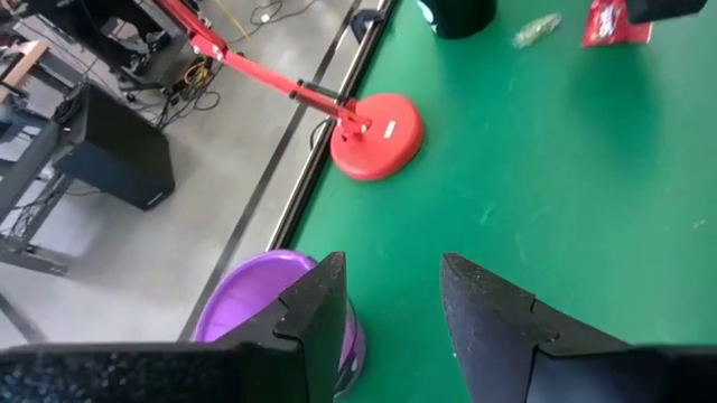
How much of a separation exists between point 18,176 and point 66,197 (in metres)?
0.836

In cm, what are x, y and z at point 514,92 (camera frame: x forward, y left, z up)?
(49.6, -21.0, 15.5)

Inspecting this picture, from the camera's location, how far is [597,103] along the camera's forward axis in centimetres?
43.7

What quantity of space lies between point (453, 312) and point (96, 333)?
99.22 inches

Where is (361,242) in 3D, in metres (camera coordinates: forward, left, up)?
(0.497, 0.001, -0.051)

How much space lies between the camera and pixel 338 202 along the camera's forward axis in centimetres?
54.7

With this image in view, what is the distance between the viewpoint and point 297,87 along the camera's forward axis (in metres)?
0.489

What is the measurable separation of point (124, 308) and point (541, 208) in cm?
226.0

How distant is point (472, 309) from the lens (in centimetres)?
8.2

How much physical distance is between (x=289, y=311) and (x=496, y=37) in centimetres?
60.4

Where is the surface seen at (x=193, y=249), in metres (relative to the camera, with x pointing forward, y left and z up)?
(1.954, 0.910, -0.239)

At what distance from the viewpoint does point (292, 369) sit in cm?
5.1

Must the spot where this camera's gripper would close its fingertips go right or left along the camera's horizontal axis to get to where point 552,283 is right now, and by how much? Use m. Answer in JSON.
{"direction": "right", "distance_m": 0.187}

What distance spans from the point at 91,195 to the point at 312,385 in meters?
3.372

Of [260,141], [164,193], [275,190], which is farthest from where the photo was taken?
[164,193]

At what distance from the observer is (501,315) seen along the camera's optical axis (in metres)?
0.069

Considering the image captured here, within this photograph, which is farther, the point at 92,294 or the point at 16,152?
the point at 16,152

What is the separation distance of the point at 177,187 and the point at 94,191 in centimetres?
97.7

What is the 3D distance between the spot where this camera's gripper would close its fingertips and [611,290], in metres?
0.337

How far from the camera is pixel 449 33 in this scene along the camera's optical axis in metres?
0.587

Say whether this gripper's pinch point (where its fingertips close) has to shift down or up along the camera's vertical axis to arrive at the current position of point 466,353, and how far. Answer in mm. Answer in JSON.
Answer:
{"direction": "down", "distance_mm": 17}

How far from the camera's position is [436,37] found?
2.023ft

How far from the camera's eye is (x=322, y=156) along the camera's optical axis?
1.949ft

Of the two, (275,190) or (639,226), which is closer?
(639,226)

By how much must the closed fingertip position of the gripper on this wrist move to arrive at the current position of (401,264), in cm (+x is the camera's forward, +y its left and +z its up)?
(34.7, -4.0, -5.6)

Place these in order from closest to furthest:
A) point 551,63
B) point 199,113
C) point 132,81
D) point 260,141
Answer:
point 551,63 < point 260,141 < point 199,113 < point 132,81

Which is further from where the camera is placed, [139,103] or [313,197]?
[139,103]
